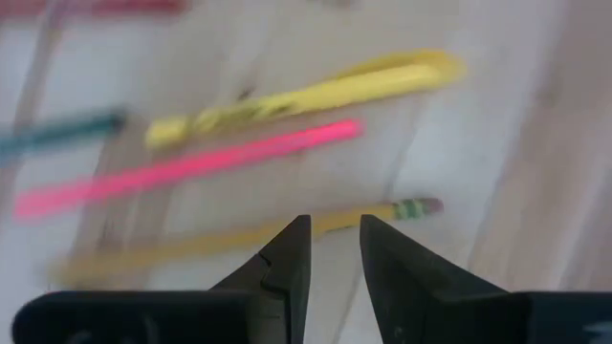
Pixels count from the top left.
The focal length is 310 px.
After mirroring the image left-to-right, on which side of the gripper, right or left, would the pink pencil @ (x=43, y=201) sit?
right
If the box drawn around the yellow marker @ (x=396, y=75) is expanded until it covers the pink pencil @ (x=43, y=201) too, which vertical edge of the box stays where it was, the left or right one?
right
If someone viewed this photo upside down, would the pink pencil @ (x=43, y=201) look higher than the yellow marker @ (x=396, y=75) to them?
yes
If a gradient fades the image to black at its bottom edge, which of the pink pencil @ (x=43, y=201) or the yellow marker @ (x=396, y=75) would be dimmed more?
the pink pencil
